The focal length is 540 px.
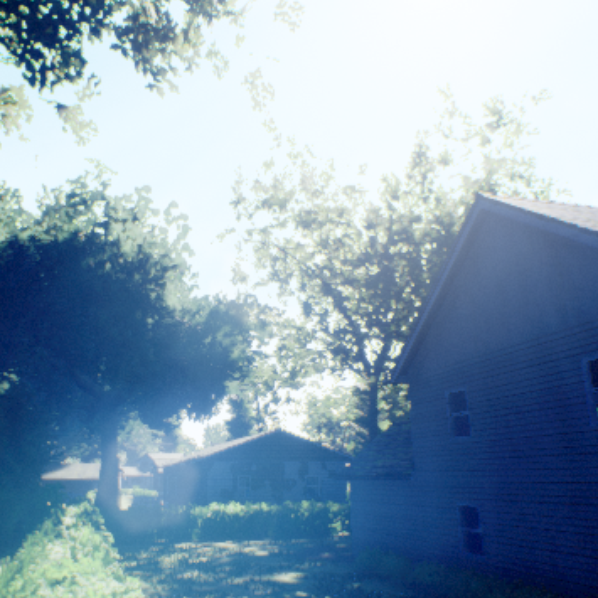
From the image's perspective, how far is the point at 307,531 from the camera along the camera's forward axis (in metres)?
30.8

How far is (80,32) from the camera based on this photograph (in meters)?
7.63

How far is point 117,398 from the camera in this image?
40.3 metres

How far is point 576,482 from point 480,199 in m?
8.03

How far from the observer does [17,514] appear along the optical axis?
24035mm

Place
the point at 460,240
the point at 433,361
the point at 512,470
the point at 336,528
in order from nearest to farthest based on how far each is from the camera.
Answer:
the point at 512,470
the point at 460,240
the point at 433,361
the point at 336,528

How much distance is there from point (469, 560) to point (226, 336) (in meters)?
23.2

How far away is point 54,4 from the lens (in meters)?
7.03

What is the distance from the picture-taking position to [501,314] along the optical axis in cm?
1657

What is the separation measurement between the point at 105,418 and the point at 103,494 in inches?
244

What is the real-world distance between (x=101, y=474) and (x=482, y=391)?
113 ft

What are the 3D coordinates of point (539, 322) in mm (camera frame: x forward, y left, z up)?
(15279, -6071, -746)

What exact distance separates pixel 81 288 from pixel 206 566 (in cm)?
2258

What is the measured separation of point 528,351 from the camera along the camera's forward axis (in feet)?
50.8

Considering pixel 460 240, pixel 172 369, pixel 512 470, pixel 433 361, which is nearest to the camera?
pixel 512 470

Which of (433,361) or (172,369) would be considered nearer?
(433,361)

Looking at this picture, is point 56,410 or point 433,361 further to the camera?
point 56,410

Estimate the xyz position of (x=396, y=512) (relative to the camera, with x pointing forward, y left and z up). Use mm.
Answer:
(20045, -3537, -8023)

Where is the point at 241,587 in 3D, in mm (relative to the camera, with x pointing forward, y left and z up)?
(15897, 1794, -9088)

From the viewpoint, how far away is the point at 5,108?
1082 centimetres

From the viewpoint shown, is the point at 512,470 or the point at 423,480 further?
the point at 423,480

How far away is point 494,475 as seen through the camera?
1597 centimetres

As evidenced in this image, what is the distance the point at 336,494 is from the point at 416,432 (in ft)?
66.6
